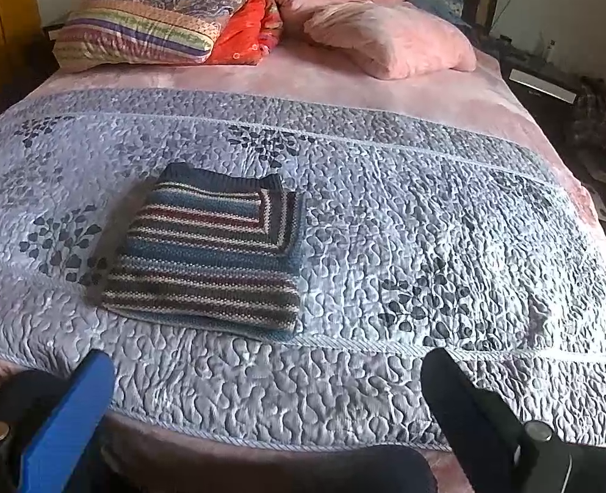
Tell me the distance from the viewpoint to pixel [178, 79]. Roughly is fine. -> 909 millimeters
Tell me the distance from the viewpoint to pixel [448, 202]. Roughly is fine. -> 659 millimeters
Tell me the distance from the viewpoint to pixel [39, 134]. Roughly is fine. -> 708 millimeters
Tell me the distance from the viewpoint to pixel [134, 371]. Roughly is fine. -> 395 millimeters
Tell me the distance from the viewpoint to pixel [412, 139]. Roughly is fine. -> 797 millimeters
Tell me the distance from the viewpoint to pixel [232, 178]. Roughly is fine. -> 625 millimeters
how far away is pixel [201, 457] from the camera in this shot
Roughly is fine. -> 383 millimeters
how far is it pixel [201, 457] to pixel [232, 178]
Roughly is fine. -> 436 millimeters
